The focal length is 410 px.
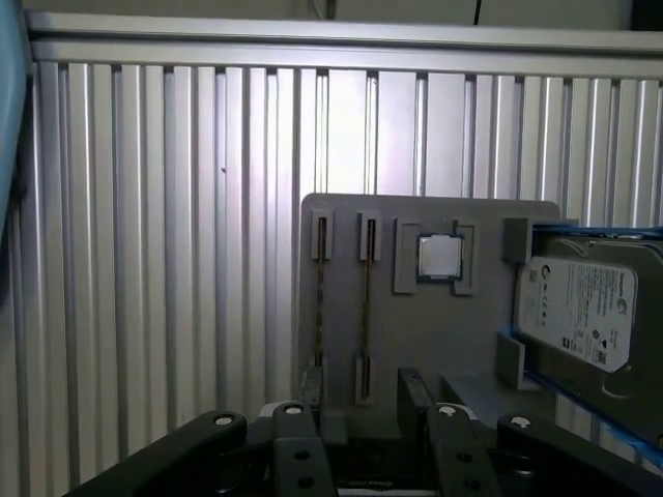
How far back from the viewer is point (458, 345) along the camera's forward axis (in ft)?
1.077

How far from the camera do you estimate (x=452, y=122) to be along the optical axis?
324 mm

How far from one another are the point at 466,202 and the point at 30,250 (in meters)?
0.346

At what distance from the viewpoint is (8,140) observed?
0.287m

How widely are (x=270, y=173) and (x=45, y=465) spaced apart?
0.303 metres

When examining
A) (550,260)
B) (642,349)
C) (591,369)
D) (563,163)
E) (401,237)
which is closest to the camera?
(642,349)

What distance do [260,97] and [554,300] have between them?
0.260 metres

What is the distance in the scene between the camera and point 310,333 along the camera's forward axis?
322mm

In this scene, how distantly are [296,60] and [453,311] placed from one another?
232 mm

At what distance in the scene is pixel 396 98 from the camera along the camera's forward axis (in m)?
0.322

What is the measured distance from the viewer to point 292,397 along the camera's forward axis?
13.14 inches

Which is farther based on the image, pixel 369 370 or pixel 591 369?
pixel 369 370

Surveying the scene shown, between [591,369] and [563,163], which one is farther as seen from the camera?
[563,163]

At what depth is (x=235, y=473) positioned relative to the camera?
10.1 centimetres

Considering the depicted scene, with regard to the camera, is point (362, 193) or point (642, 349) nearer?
point (642, 349)

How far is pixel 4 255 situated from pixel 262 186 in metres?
0.211

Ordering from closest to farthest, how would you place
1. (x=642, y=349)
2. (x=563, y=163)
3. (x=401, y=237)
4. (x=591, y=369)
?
(x=642, y=349)
(x=591, y=369)
(x=401, y=237)
(x=563, y=163)

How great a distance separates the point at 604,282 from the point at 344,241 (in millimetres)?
171

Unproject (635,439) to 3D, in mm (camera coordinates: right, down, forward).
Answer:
(154, 94, 205)

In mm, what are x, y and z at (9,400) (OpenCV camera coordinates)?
(-261, 119, 328)

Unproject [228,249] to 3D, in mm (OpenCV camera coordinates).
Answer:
(-83, -3, 326)

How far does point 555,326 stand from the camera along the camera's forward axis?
26.9cm

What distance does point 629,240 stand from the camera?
213 mm
